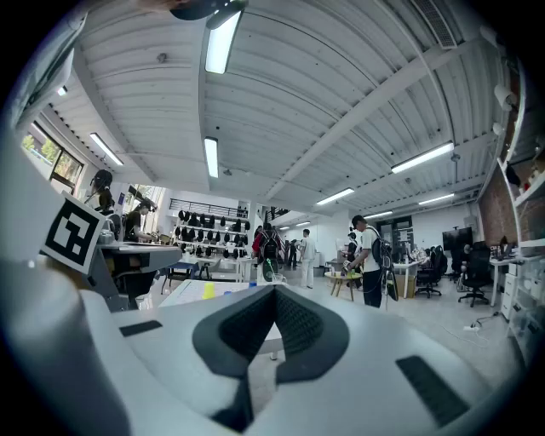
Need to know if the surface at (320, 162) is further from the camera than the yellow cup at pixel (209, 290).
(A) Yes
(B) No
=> (A)
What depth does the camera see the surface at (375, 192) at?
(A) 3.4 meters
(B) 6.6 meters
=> (A)
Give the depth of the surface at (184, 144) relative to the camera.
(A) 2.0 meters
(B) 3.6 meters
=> (A)
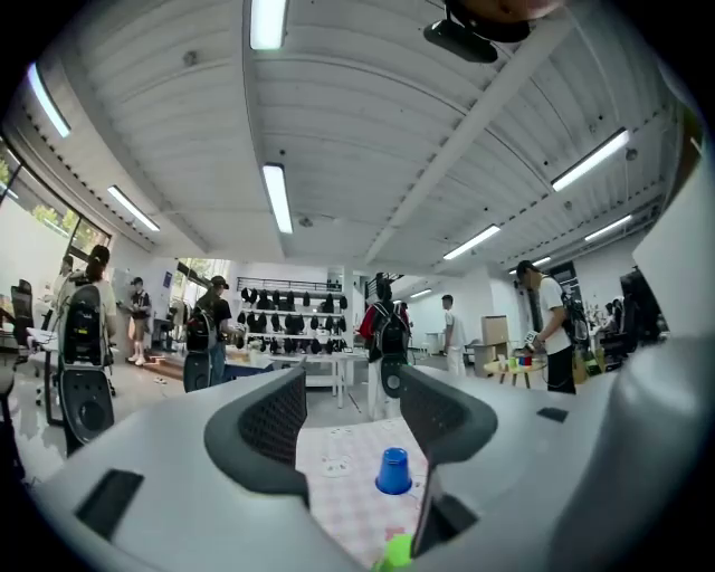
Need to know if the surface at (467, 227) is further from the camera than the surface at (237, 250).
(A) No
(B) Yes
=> (A)
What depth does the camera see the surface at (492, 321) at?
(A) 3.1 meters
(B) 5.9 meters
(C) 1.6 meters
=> (A)
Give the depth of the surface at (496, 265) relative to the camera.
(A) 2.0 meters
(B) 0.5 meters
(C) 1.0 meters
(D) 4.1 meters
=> (D)
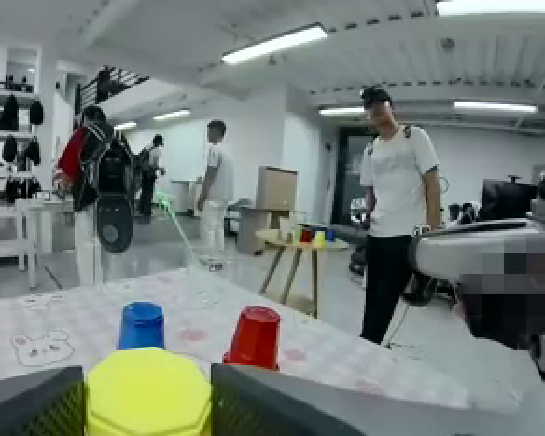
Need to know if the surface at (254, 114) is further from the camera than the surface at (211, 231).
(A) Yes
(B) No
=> (A)
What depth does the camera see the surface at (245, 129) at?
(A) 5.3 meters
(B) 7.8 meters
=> (A)
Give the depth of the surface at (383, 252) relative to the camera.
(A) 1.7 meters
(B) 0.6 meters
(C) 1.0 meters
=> (A)
